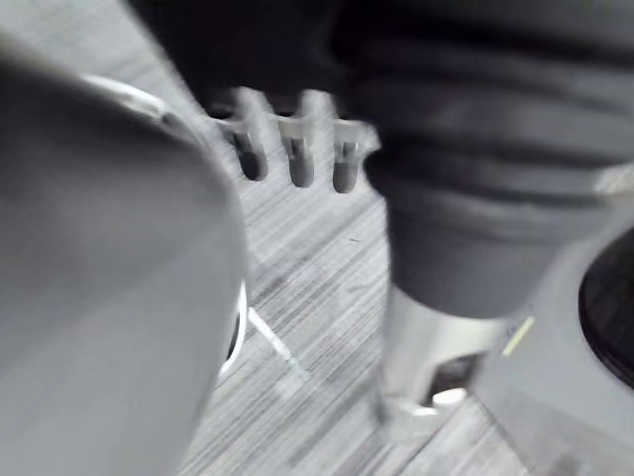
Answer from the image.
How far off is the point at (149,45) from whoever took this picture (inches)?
21.8

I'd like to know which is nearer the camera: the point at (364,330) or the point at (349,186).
point at (349,186)

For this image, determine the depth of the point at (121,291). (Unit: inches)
5.8

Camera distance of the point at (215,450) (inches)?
21.3

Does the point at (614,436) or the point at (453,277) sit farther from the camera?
point at (614,436)

